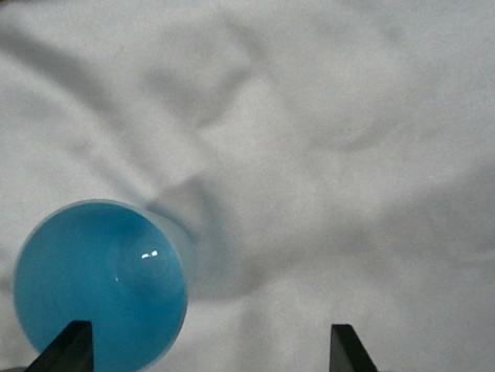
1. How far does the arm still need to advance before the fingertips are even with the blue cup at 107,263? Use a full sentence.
Along the gripper's pointing direction, the blue cup at 107,263 lies ahead of the fingertips by 82 millimeters.
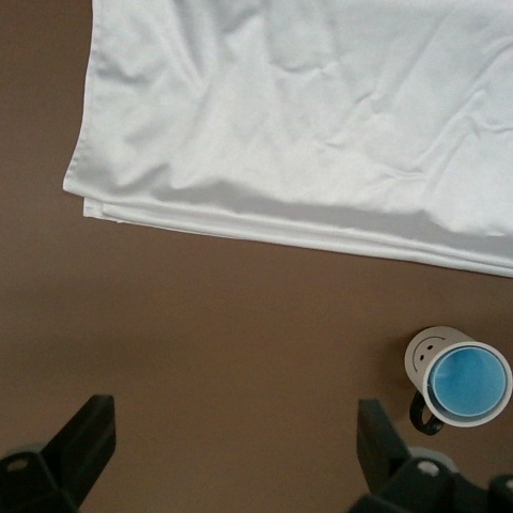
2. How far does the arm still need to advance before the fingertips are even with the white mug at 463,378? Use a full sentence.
Along the gripper's pointing direction, the white mug at 463,378 lies ahead of the fingertips by 288 millimeters.
